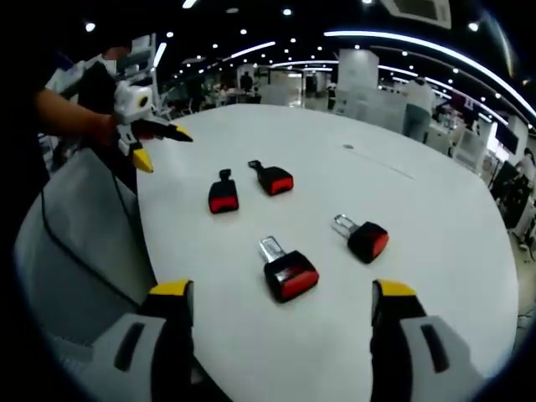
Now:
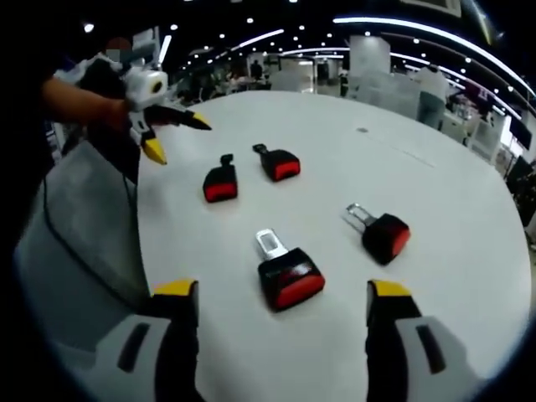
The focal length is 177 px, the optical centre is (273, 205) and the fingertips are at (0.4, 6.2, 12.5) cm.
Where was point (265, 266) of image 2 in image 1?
[270, 266]
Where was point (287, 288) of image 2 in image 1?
[289, 283]
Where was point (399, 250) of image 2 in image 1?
[380, 252]
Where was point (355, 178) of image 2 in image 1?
[341, 192]
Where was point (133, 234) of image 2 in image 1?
[135, 241]
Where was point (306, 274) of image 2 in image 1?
[304, 270]
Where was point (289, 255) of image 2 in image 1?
[288, 256]
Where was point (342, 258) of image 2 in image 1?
[331, 259]
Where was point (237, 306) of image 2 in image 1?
[246, 300]
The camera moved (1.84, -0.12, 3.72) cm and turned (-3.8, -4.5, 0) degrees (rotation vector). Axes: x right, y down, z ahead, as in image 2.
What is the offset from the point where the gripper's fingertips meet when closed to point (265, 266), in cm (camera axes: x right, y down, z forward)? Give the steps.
Same point in image 1: (270, 266)
Lens distortion: small
With the camera's turn undone = (270, 266) rotated by (3.8, 4.5, 0) degrees = (284, 253)
Disparity in x = 284 - 265 = 19 px
Pixels from centre = 284 - 273 = 11 px
Depth = (focal length × move right - pixels from centre × move ahead) / disparity = (177 × 1.84 - 11 × 3.72) / 19 = (325.68 - 40.92) / 19 = 284.76 / 19 = 15.0 cm
Right of the camera ≈ -0.7 cm
Down from the camera ≈ 5.4 cm
Offset = (right, down, depth) - fingertips = (-0.7, 5.4, 15.0) - (0.4, 6.2, 12.5) = (-1.1, -0.8, 2.5) cm
Between the fingers? no
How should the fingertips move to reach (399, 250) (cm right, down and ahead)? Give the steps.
Same point in image 1: (380, 252)
Lens distortion: too large to triangulate
Estimated depth ≈ 15.5 cm
Right of the camera ≈ 13.9 cm
Down from the camera ≈ 5.0 cm
Offset = (right, down, depth) - fingertips = (13.9, 5.0, 15.5) - (0.4, 6.2, 12.5) = (13.5, -1.2, 3.0) cm
Between the fingers? no
